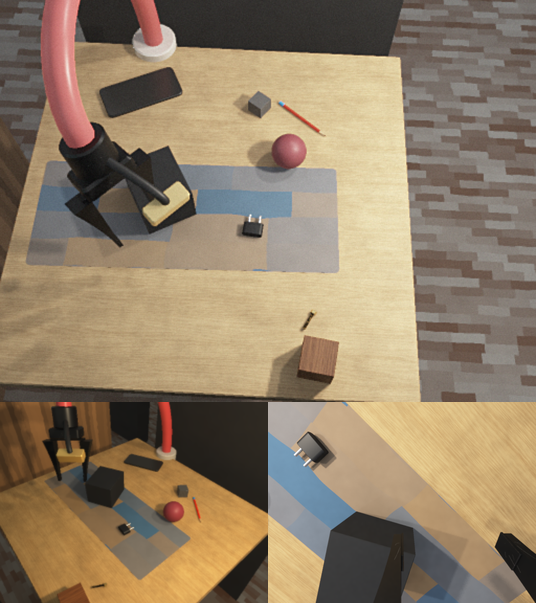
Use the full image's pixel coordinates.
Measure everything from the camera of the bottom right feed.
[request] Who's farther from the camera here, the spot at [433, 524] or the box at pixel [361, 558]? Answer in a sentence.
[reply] The spot at [433, 524] is deeper.
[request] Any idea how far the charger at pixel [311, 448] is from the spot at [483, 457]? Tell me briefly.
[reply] About 24.3 centimeters.
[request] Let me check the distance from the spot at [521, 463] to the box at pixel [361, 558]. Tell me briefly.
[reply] Roughly 25.1 centimeters.
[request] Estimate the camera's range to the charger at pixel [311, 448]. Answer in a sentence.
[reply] It's about 20.8 centimeters away.
